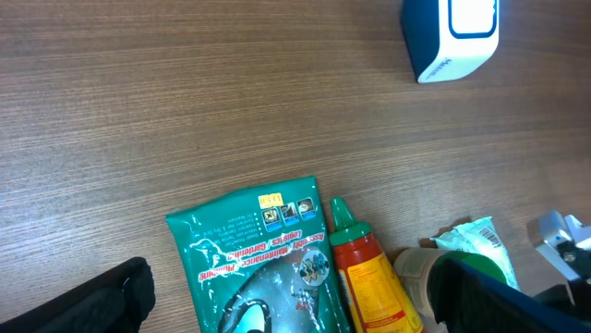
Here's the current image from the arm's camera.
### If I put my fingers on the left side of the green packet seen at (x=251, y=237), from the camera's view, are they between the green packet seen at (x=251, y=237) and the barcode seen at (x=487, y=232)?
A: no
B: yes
A

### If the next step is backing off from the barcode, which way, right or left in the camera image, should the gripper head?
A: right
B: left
B

